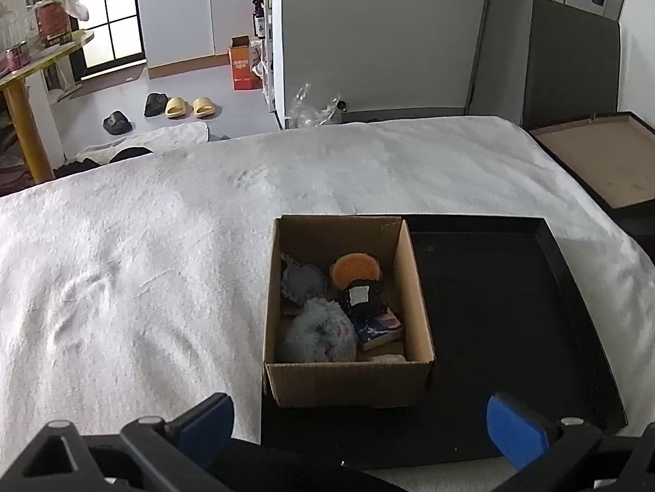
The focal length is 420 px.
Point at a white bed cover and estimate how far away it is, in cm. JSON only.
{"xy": [104, 297], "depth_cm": 48.3}
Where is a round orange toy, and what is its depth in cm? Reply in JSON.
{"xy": [352, 267], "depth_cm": 46.4}
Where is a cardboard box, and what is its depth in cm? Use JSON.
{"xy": [312, 239], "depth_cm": 45.7}
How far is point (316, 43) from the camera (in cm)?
137.6
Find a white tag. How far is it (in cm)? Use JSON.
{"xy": [359, 295], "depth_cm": 42.9}
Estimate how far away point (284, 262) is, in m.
0.459
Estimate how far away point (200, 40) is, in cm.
208.3
